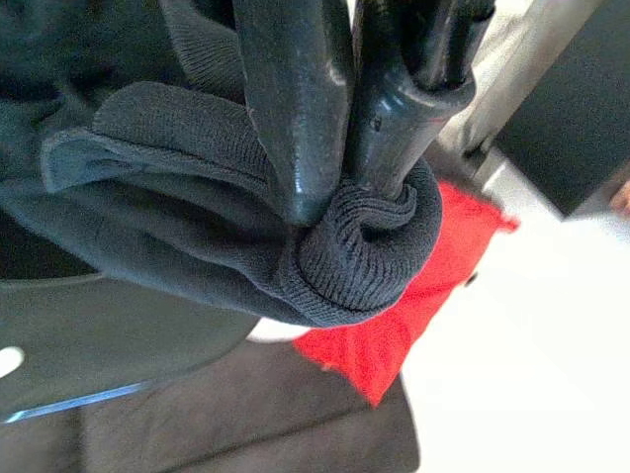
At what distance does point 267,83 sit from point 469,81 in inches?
1.24

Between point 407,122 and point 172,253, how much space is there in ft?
0.32

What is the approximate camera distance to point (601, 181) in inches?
35.75

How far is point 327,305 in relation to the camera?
7.7cm

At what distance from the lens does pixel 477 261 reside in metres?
0.77

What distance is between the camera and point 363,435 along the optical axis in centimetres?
94.0

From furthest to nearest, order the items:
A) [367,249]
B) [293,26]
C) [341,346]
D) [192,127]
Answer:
[341,346] → [192,127] → [367,249] → [293,26]

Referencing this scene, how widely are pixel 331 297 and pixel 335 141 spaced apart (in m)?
0.03

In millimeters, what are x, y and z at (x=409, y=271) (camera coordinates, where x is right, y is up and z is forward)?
(19, -7, 79)

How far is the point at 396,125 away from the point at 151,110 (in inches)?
2.64

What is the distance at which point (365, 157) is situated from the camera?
6.8 cm

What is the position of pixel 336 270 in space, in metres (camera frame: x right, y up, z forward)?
(0.004, -0.006, 0.073)

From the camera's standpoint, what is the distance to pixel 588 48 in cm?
89.6

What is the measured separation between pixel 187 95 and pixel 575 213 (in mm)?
1120

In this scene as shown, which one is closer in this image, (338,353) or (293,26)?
(293,26)

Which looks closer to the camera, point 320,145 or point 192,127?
point 320,145

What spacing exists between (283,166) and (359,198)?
15 mm

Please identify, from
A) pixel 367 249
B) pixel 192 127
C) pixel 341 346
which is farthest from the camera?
pixel 341 346

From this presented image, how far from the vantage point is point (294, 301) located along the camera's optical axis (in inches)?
3.21

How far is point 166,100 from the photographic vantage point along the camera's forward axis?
99 mm

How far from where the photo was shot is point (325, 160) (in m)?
0.07

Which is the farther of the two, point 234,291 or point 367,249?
point 234,291

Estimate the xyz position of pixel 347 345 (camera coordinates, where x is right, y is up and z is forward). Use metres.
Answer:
(0.075, -0.250, 0.901)
